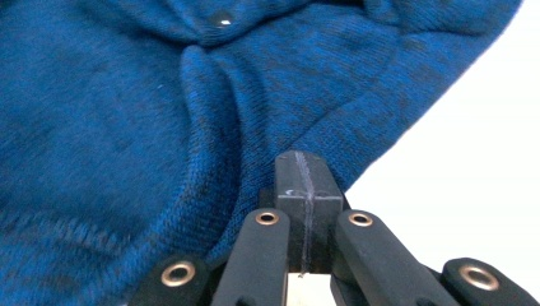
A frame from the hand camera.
What's the z-distance of point x=162, y=106 from the camera? 5 inches.
How far away does point x=389, y=134 sit from the point where this was shot? 4 inches.
What's the range from the camera to point x=316, y=50? 5 inches.
Give the depth of point x=212, y=232 relative to the camera. 4 inches.
Point x=194, y=195 vs point x=313, y=111: is the first one farther from the camera? Write 1 for yes and 0 for no. 0
